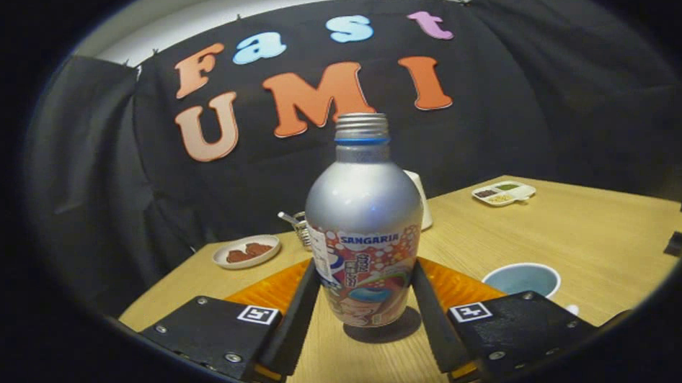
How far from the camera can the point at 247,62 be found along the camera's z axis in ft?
2.307

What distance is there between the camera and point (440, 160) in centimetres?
75.7

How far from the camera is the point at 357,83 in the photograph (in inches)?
27.76

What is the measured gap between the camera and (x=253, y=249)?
1.713 feet

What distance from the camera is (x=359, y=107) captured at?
28.13 inches

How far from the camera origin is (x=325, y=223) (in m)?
0.109

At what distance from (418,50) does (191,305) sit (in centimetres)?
101.3

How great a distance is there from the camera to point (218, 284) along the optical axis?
392 millimetres

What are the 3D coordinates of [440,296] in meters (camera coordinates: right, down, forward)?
(0.044, 0.061, 0.093)

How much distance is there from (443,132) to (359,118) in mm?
745

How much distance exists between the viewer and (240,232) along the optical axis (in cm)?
81.9

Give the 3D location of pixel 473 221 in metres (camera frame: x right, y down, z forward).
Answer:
(0.250, 0.074, 0.418)

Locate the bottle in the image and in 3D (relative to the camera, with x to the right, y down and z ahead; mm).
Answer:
(363, 227), at (9, 19, 103)

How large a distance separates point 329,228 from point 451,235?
0.351 meters

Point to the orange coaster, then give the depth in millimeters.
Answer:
(459, 285), 100 millimeters

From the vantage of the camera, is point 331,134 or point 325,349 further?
point 331,134

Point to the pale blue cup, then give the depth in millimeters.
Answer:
(524,279), 146 millimeters

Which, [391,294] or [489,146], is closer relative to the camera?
[391,294]

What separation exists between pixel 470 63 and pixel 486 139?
0.405 m

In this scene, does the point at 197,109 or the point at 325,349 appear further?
the point at 197,109
